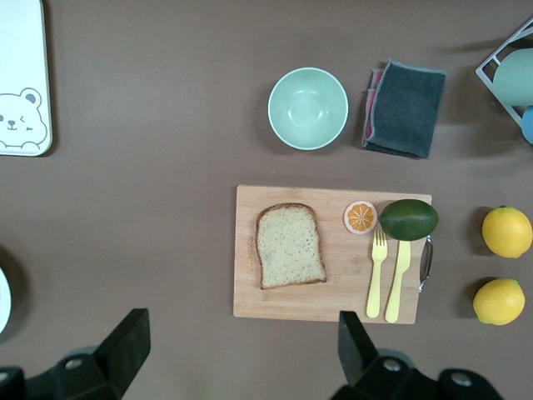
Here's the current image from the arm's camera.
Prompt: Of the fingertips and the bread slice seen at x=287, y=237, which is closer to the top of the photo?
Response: The bread slice seen at x=287, y=237.

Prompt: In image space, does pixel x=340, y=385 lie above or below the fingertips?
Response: Below.

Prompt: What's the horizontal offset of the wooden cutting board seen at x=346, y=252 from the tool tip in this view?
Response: 15.0 cm right.

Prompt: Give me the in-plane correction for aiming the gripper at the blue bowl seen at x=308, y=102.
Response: 7.9 cm right and 17.7 cm up.

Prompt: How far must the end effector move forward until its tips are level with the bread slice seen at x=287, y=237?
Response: About 38.6 cm.

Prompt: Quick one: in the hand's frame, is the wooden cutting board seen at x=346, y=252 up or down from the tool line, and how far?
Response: 7.4 cm down.

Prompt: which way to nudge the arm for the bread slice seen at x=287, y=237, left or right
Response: Right.

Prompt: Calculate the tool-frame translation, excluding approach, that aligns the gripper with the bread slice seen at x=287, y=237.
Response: 4.7 cm right and 4.6 cm down.

